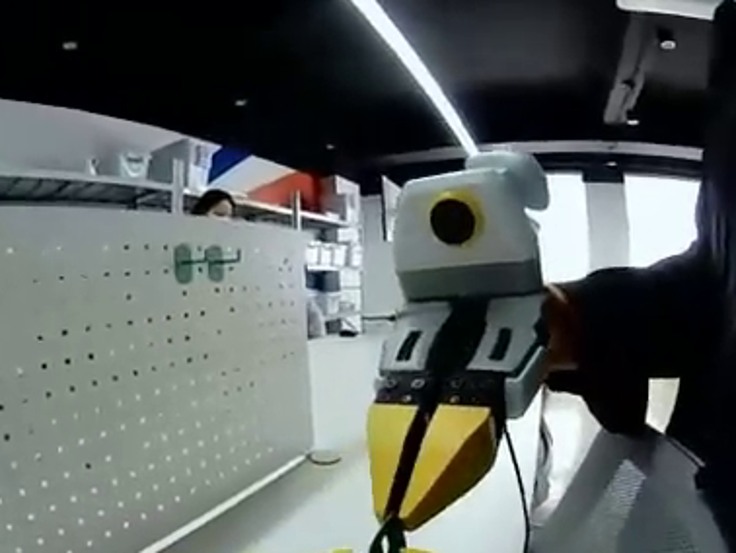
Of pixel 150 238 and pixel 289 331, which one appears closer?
pixel 150 238

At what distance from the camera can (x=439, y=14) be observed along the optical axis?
2.47 m

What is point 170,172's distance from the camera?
9.070 feet

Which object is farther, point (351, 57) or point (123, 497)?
point (351, 57)

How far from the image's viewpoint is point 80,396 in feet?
0.99

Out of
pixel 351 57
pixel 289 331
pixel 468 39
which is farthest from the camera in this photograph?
pixel 351 57

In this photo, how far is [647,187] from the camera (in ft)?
15.19

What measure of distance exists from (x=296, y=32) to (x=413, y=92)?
1468mm

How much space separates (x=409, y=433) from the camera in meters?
0.14

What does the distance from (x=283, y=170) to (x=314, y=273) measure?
4.753ft

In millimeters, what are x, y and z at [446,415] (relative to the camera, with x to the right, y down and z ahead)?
(28, 49, 138)

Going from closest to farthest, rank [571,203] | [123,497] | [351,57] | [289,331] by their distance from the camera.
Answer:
1. [123,497]
2. [289,331]
3. [351,57]
4. [571,203]

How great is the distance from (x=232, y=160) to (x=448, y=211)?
4561 millimetres

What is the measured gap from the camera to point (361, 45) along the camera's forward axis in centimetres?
282.5

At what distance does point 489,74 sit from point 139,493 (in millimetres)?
3844

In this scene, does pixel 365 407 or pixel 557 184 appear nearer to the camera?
pixel 365 407

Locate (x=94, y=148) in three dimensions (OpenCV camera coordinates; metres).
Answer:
(-2.058, -1.085, 2.556)

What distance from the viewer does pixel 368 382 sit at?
113.3 cm

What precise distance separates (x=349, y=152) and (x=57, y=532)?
506.6cm

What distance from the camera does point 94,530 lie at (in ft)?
0.91

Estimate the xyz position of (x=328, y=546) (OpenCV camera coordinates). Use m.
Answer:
(-0.044, 0.285, 0.372)

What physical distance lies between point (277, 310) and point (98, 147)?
9.848ft

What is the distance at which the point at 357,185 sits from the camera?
566.1 cm
